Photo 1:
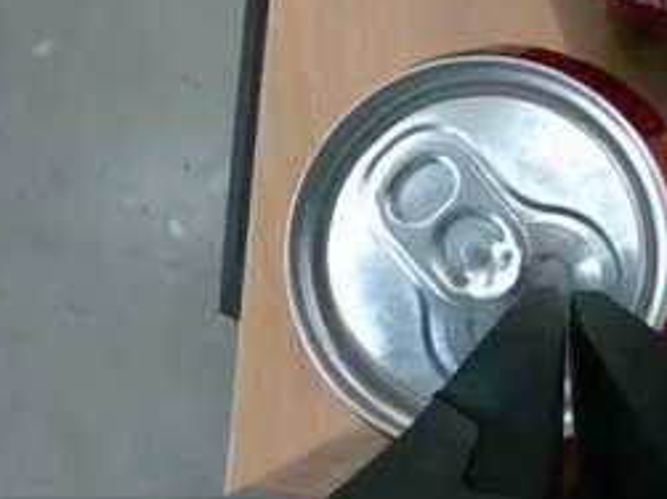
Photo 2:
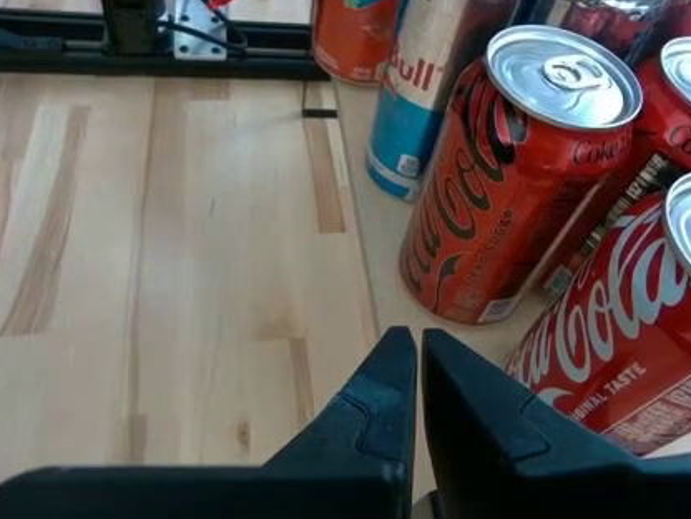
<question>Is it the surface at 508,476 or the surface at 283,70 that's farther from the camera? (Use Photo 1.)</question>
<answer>The surface at 283,70.</answer>
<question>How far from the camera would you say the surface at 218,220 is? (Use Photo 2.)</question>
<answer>0.46 m.</answer>
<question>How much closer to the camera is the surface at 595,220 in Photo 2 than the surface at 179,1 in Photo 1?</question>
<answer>1.15 m.</answer>
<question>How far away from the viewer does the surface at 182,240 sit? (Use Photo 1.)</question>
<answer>1.35 m.</answer>
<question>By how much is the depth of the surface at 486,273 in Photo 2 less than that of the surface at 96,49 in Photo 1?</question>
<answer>1.21 m.</answer>
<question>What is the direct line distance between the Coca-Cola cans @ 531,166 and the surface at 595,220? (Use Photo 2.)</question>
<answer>0.07 m.</answer>
